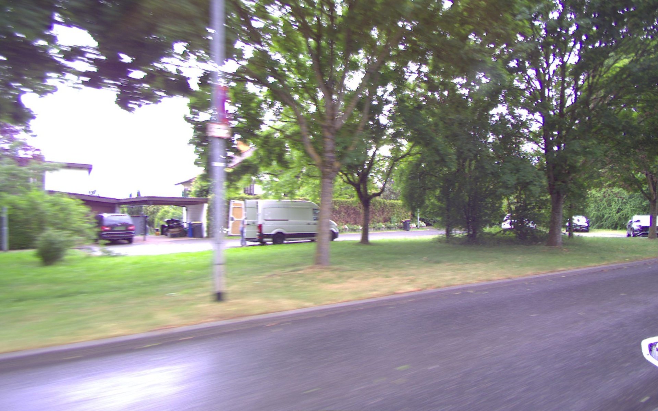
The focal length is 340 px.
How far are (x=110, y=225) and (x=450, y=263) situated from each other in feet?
61.1

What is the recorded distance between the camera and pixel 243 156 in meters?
11.1

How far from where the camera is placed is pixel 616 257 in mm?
10034

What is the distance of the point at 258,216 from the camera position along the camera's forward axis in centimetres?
1804

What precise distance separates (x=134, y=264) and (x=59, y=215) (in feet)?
16.7

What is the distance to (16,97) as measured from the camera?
24.1 ft

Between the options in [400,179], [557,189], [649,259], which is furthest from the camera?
[400,179]

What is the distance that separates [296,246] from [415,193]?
842 centimetres

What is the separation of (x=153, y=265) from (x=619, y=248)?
16606 mm

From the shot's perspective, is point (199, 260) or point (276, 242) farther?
point (276, 242)

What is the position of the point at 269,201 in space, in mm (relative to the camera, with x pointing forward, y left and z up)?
(18530, 3389, 330)

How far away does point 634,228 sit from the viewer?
21696 mm

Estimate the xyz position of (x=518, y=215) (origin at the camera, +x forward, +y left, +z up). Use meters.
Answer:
(16.67, -9.25, -0.37)

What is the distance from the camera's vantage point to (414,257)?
1006 centimetres

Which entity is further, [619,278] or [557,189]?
[557,189]

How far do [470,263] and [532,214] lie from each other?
8.89 metres

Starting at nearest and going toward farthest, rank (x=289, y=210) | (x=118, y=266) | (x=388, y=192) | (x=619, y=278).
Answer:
1. (x=619, y=278)
2. (x=118, y=266)
3. (x=289, y=210)
4. (x=388, y=192)

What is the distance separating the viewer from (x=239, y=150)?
9.36m

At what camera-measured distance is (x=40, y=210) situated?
36.8 ft

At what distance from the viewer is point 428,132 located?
33.7 feet

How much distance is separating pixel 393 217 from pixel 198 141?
2720 cm

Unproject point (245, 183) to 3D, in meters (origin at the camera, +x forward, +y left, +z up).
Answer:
(13.95, 3.54, 0.97)
